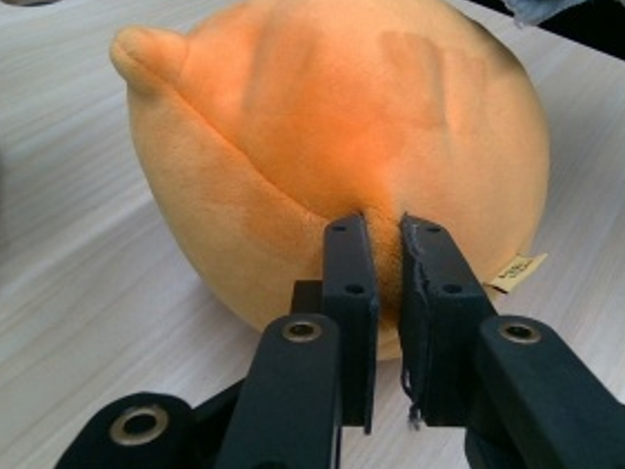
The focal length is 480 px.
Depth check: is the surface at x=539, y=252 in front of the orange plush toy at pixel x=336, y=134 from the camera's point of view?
No
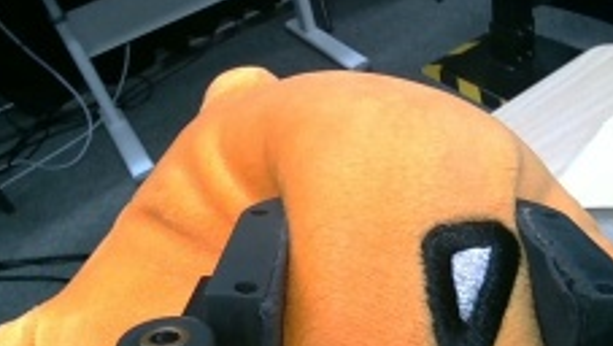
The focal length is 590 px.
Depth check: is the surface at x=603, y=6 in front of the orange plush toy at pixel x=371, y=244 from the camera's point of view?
No
